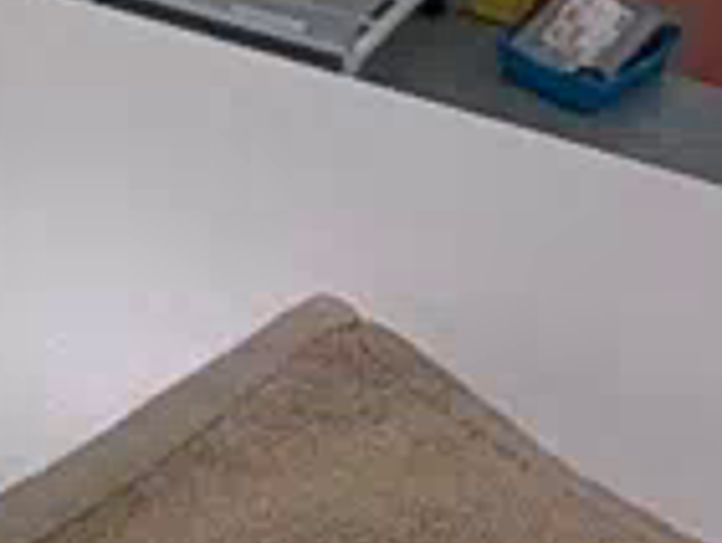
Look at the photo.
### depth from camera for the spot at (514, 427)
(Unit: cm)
About 27.8 centimetres

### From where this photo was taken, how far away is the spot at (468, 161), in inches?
About 14.5 inches

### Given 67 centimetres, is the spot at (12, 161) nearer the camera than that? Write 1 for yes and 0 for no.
1

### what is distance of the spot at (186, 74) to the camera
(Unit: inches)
About 15.7 inches

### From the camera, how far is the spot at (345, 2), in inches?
About 78.0 inches

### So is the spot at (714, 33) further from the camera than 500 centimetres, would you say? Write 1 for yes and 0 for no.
0

